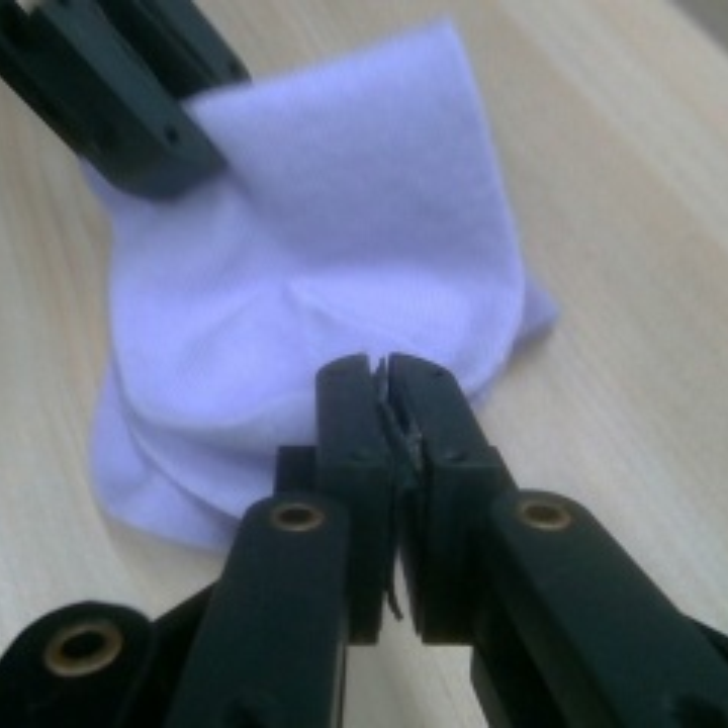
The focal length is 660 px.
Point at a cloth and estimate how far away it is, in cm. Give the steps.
Position in the image: (335, 253)
Endpoints: (112, 357), (509, 215)
Size in pixels = sqrt((509 - 112)^2 + (357 - 215)^2) = 422 px
Actual size ≈ 7.0 cm
Depth = focal length * actual size / size in pixels = 660 * 7.0 / 422 = 10.9 cm
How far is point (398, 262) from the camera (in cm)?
11.2
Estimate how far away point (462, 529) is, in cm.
6.8
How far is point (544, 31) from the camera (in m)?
0.180
